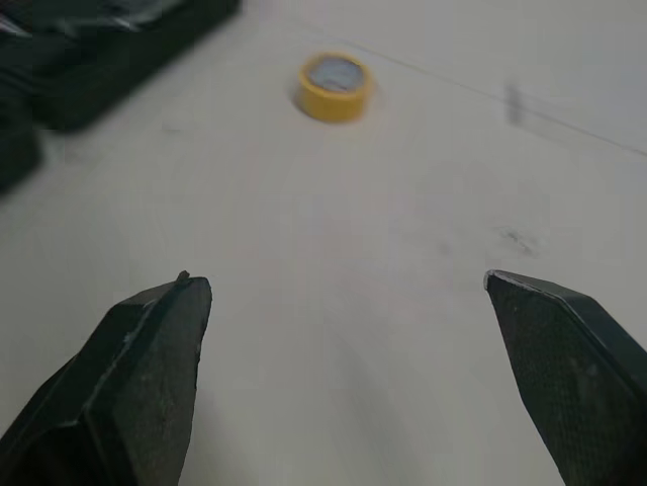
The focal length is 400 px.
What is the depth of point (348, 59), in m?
0.256
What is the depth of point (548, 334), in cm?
7.3
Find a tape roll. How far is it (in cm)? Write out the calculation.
Pixel: (336, 81)
Opposite edges: (300, 85), (370, 90)
Apparent size = √((370 - 300)² + (90 - 85)²) = 70 px
Actual size ≈ 4.2 cm
Distance from the camera = focal length × actual size / apparent size = 400 × 4.2 / 70 = 24.0 cm
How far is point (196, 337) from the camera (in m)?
0.089
